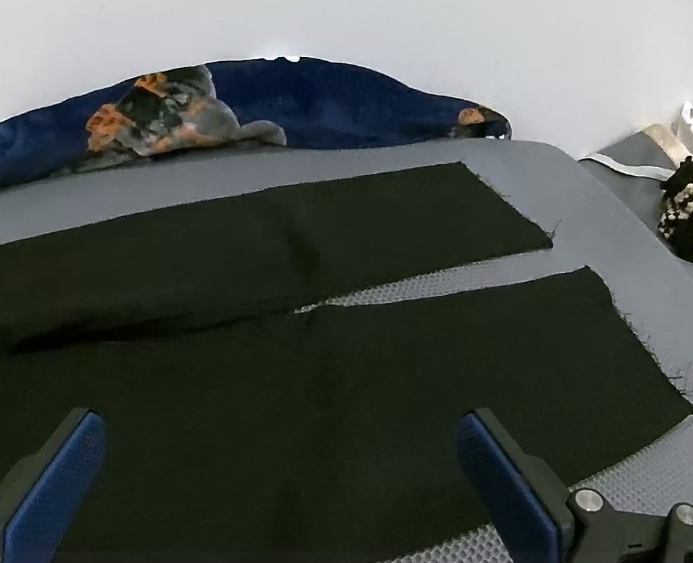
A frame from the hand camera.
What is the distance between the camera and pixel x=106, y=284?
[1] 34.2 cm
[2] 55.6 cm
1
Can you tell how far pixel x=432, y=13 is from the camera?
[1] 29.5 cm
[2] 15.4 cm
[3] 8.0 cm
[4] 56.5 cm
4
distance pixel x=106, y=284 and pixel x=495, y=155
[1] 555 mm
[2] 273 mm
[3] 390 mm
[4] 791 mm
1
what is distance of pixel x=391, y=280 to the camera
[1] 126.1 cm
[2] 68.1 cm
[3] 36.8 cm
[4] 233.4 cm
3
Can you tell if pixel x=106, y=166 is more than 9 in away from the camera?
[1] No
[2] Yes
2
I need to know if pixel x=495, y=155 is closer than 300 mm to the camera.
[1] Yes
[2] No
2
